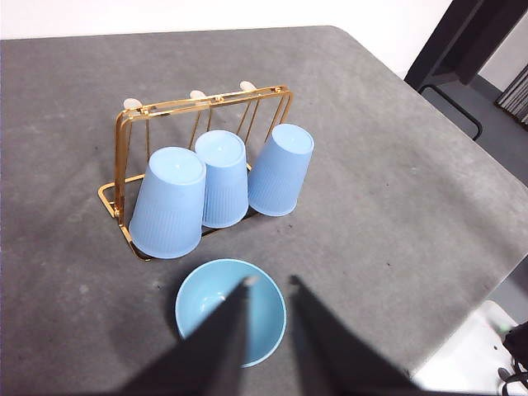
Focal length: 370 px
Q1. vertically in the picture, does the bowl @ [206, 288] go down or up to reach the cup?
A1. Up

Q2. Which way must the cup move to be centred horizontally in the photo, right or left?
A2. Right

Q3. Quick check: is the cup too wide for fingers that open to 5.7 inches? True or false?
A3. False

